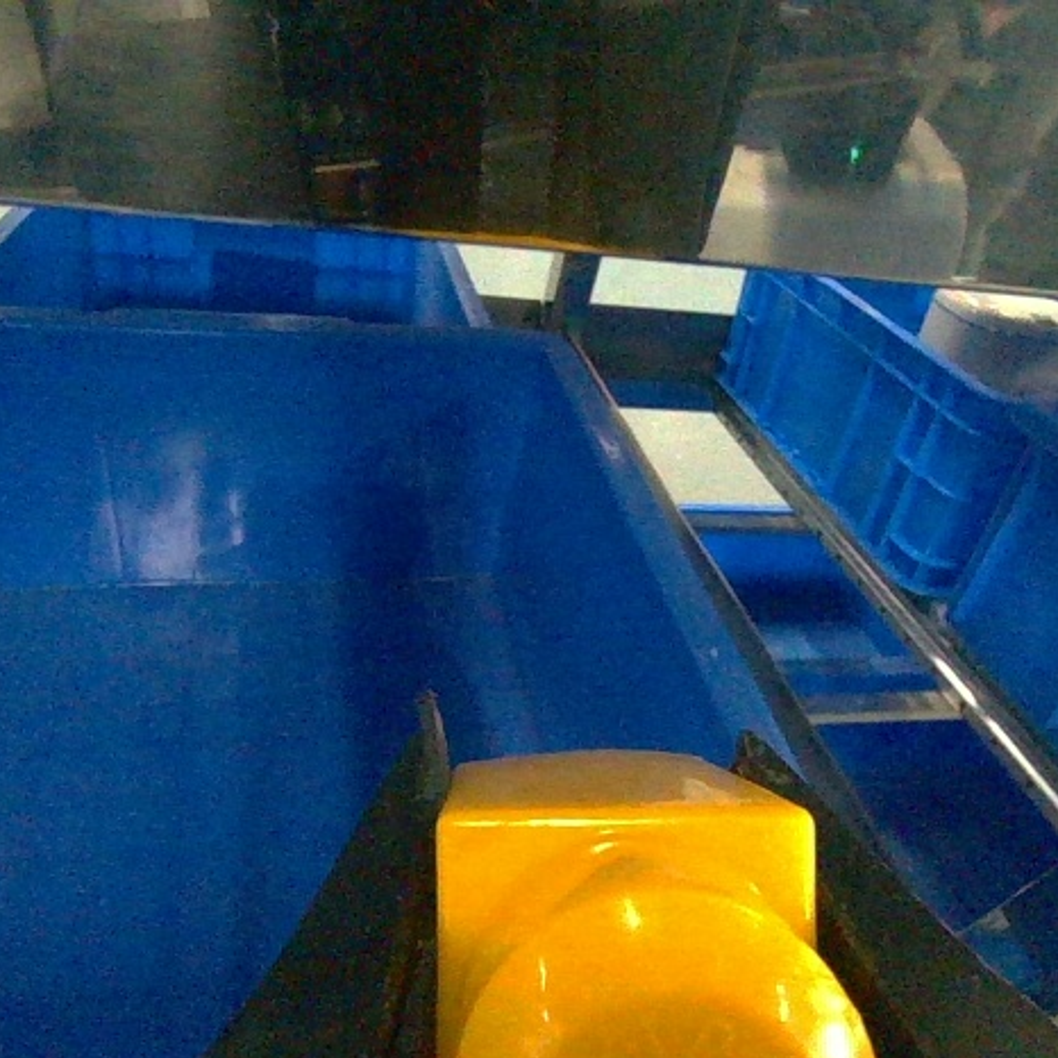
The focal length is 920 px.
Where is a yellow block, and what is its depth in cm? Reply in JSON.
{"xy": [630, 891], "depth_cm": 6.6}
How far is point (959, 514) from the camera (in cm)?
64.8
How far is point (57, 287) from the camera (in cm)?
74.8
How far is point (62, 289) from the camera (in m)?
0.76
